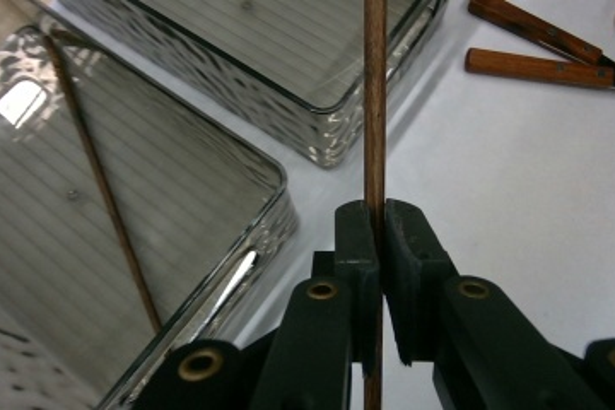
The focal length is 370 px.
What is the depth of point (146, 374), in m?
0.148
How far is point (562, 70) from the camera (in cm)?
25.0
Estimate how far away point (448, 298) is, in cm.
6.5
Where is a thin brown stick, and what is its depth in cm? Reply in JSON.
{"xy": [58, 65], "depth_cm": 26.2}
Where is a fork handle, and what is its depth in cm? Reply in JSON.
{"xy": [504, 64], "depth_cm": 25.3}
